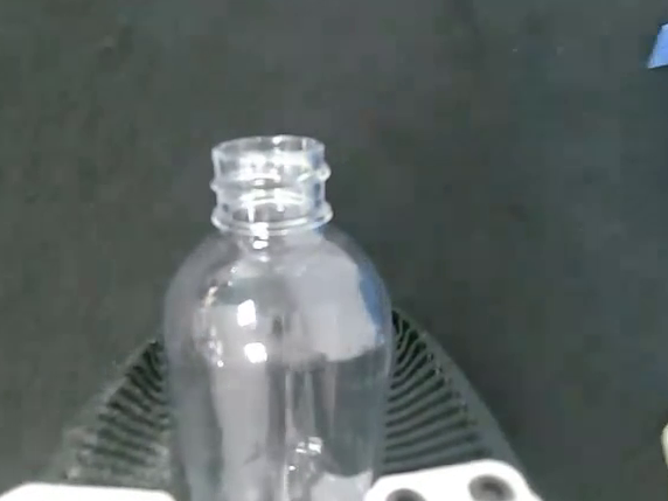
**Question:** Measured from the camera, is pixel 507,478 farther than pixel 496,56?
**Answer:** no

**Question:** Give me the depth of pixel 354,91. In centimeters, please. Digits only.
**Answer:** 20.0

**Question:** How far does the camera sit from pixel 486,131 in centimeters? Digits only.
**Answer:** 20.7

